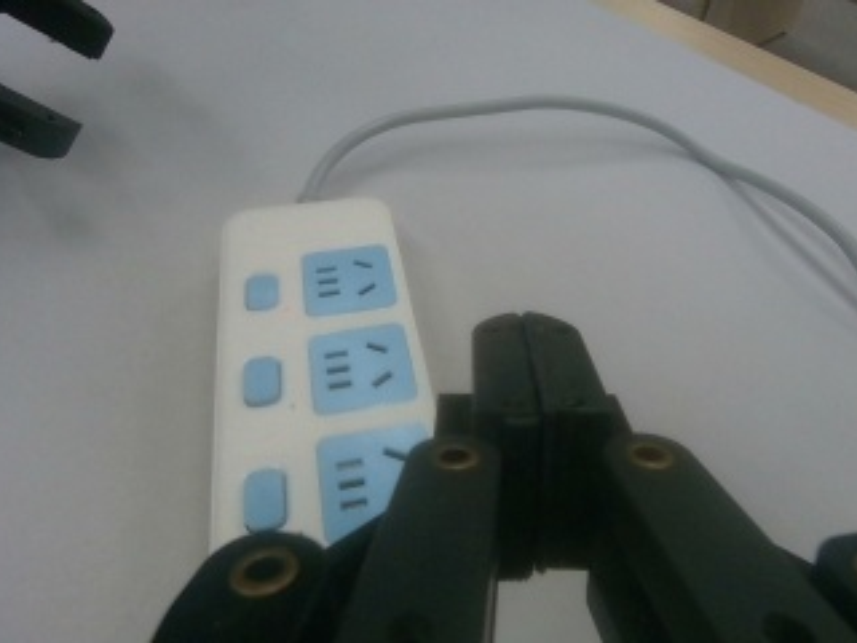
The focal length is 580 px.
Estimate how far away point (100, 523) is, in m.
0.191
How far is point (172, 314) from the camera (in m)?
0.247
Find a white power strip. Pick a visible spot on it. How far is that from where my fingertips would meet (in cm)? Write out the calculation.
Where the fingertips would meet: pixel (513, 355), depth: about 11.2 cm
White power strip: pixel (325, 395), depth: about 19.3 cm
Forward = object depth - fingertip depth = 19.3 - 11.2 = 8.1 cm
Right of the fingertips: about -5.6 cm
Down from the fingertips: about 1.8 cm
Straight-line distance = sqrt(forward^2 + right^2 + down^2) = sqrt(8.1^2 + (-5.6)^2 + 1.8^2) = 10.0 cm
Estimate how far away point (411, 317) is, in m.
0.216
